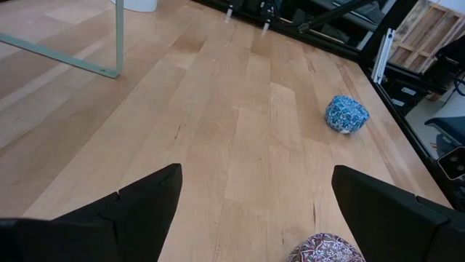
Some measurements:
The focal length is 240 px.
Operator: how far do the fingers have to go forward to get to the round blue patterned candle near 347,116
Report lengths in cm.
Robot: 25.5 cm.
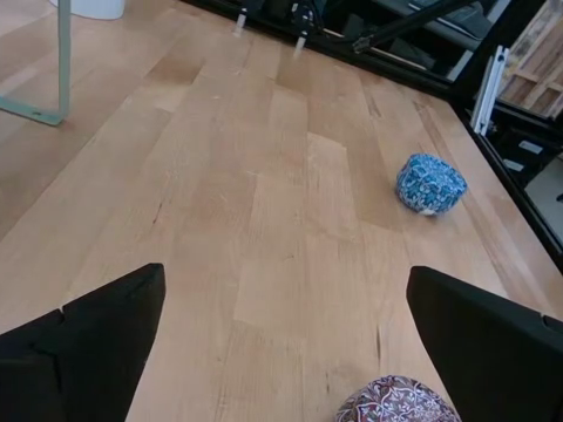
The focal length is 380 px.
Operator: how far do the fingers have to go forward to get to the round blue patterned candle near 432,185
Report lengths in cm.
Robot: 25.5 cm.
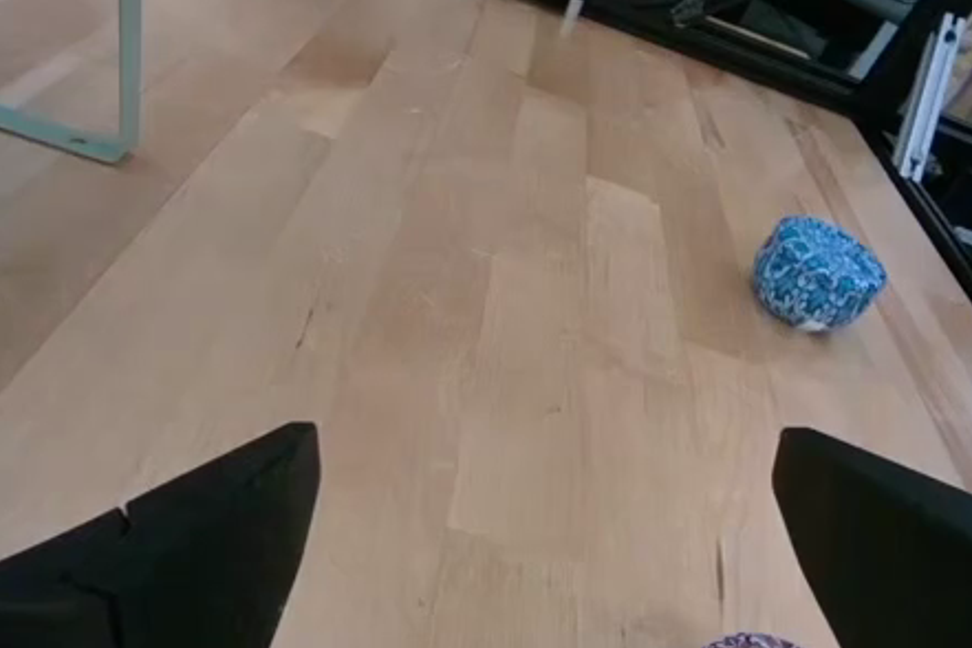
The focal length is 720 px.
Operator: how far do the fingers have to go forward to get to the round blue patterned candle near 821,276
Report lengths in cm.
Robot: 25.6 cm.
